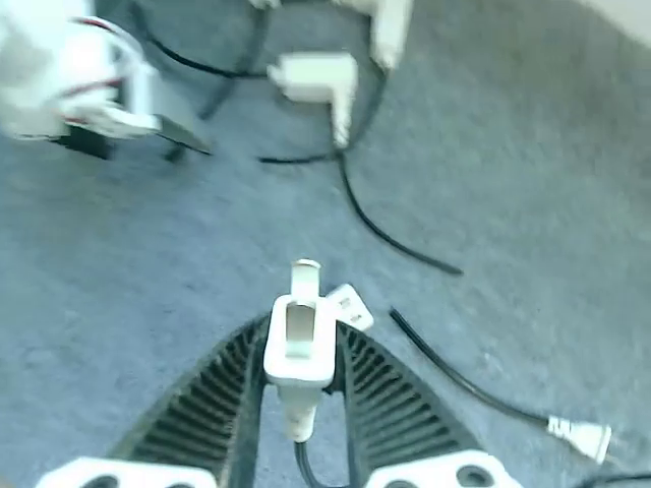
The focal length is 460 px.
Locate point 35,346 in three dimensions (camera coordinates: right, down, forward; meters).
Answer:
(-0.189, 0.064, 0.289)

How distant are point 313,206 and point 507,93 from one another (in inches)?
6.42

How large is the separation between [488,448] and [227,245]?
216 mm

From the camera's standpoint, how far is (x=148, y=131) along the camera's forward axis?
253 mm

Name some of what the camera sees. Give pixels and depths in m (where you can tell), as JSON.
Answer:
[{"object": "small white outlet block", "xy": [348, 306], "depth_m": 0.286}, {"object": "white two-prong plug", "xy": [297, 337]}]

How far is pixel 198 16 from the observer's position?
324mm

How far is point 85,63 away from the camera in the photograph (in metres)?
0.220

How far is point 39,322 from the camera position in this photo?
29.1 cm

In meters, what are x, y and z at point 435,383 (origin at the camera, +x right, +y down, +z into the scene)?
(0.065, 0.092, 0.302)

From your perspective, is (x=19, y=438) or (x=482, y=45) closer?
(x=19, y=438)

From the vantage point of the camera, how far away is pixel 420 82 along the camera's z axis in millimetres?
329

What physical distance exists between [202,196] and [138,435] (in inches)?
9.52

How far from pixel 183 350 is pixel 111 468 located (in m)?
0.232

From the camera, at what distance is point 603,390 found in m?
0.310

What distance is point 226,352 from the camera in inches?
4.22

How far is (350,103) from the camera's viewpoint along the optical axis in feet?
1.057

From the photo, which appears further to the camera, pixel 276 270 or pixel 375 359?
pixel 276 270

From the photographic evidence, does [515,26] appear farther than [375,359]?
Yes
